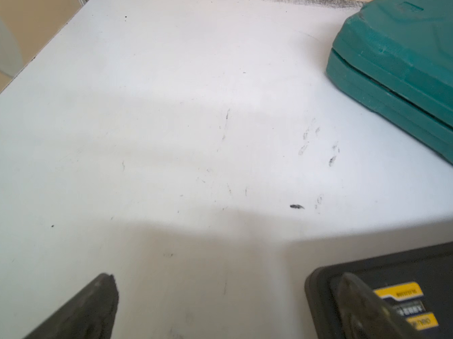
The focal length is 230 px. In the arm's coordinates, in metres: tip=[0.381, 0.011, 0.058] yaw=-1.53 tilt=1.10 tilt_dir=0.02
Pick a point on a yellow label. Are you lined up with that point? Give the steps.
Yellow label: pixel (422, 322)
Where the gripper would land if lowered straight down: (224, 298)
Error right in the image ~ 0.093 m
Error up in the image ~ -0.012 m
Image right, in the arm's axes = (cos(yaw), sin(yaw)) = (cos(-1.53), sin(-1.53)) = (0.041, -0.999)
Image up, in the arm's axes = (-sin(yaw), cos(yaw)) = (0.999, 0.041)
Move = error right * image right + error up * image up = 0.093 * (0.041, -0.999) + (-0.012) * (0.999, 0.041) = (-0.008, -0.093) m
Goal = tip + move = (0.381, 0.011) + (-0.008, -0.093) = (0.373, -0.082) m
Distance to move = sqrt((-0.008)**2 + (-0.093)**2) = 0.093 m
Lined up (within 0.02 m)? 0.093 >= 0.02, so no
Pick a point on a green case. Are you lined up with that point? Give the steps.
Green case: pixel (442, 52)
Where the gripper would land if lowered straight down: (224, 298)
Error right in the image ~ 0.158 m
Error up in the image ~ 0.141 m
Image right, in the arm's axes = (cos(yaw), sin(yaw)) = (cos(-1.53), sin(-1.53)) = (0.041, -0.999)
Image up, in the arm's axes = (-sin(yaw), cos(yaw)) = (0.999, 0.041)
Move = error right * image right + error up * image up = 0.158 * (0.041, -0.999) + 0.141 * (0.999, 0.041) = (0.147, -0.152) m
Goal = tip + move = (0.381, 0.011) + (0.147, -0.152) = (0.528, -0.141) m
Distance to move = sqrt(0.147**2 + (-0.152)**2) = 0.211 m
Lined up (within 0.02 m)? 0.211 >= 0.02, so no
